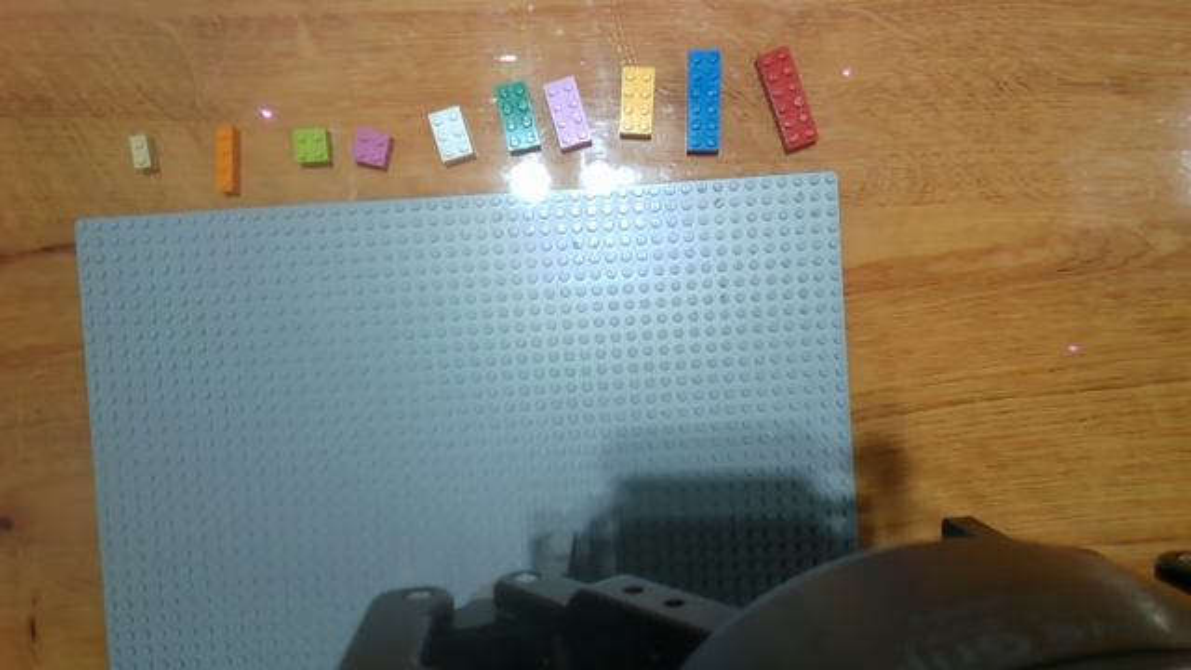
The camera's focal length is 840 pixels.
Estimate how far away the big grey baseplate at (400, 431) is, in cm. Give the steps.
Actual size ≈ 38.4 cm
Edges: (93, 451), (849, 403)
Apparent size = √((849 - 93)² + (451 - 403)²) = 758 px
Distance from the camera = focal length · actual size / apparent size = 840 · 38.4 / 758 = 42.6 cm
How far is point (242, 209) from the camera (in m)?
0.43
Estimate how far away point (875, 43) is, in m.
0.42
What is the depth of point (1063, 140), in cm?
42.5
